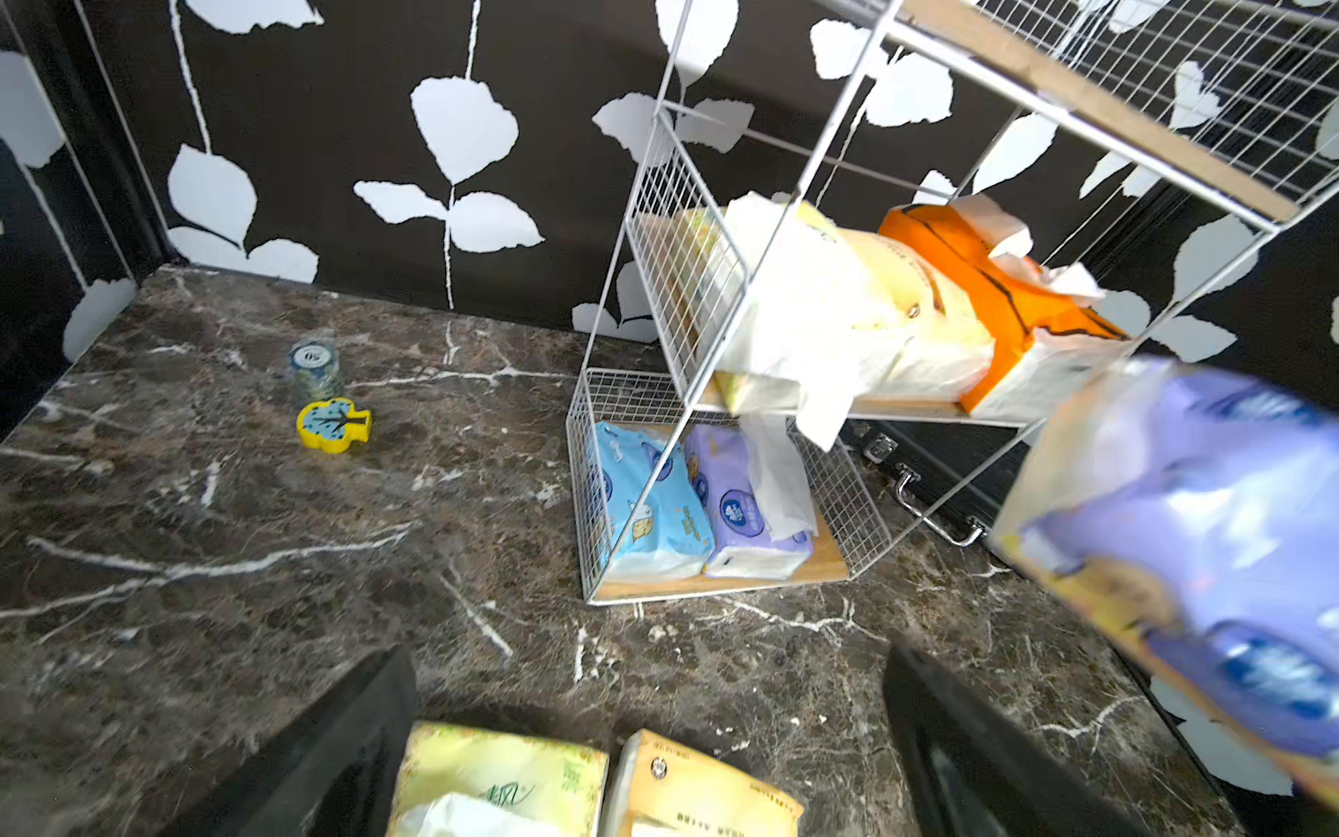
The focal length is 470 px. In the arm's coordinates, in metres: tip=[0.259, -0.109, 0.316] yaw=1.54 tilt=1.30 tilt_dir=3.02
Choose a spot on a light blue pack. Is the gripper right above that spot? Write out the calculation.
Light blue pack: at (667, 547)
Spot straight below the gripper: below the image
Offset right in the image ≈ 0.089 m
Offset up in the image ≈ 0.176 m
Image right, in the arm's axes = (cos(yaw), sin(yaw)) = (cos(1.54), sin(1.54)) = (0.031, 1.000)
Image up, in the arm's axes = (-sin(yaw), cos(yaw)) = (-1.000, 0.031)
Move = offset right * image right + offset up * image up = 0.089 * (0.031, 1.000) + 0.176 * (-1.000, 0.031) = (-0.173, 0.094) m
Goal = tip + move = (0.259, -0.109) + (-0.173, 0.094) = (0.086, -0.015) m
Length of the move = sqrt((-0.173)^2 + 0.094^2) = 0.197 m
Lined up (within 0.02 m)? 0.197 >= 0.02, so no
